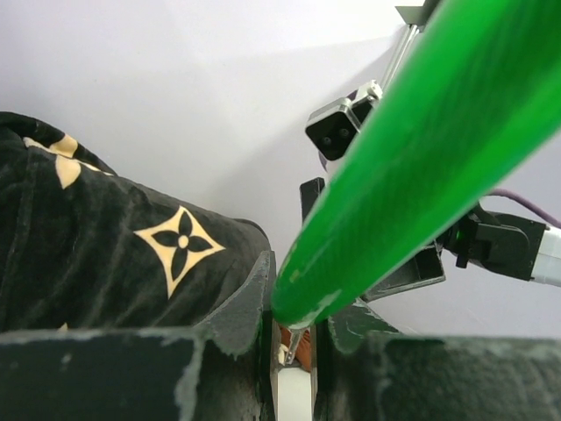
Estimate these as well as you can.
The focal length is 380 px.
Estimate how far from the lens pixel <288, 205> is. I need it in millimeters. 1017 millimeters, roughly.
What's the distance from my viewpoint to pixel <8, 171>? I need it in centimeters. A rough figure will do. The depth is 48 centimeters.
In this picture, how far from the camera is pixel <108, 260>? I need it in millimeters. It's about 506 millimeters away.
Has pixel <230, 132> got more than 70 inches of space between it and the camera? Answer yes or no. No
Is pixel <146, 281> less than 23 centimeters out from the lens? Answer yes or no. No
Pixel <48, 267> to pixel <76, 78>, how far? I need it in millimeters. Estimated: 318 millimeters.
